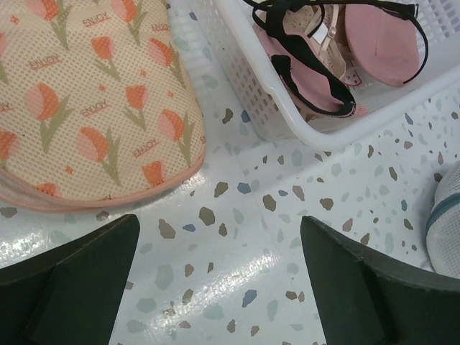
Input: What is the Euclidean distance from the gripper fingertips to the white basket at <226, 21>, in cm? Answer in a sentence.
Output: From the end effector fingertips to the white basket at <226, 21> it is 15.0cm.
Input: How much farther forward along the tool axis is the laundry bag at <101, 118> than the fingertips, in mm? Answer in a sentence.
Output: In the pointing direction, the distance still to close between the jaws and the laundry bag at <101, 118> is 104mm.
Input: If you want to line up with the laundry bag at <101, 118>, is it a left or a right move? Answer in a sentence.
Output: To line up with the laundry bag at <101, 118>, the gripper must shift left.
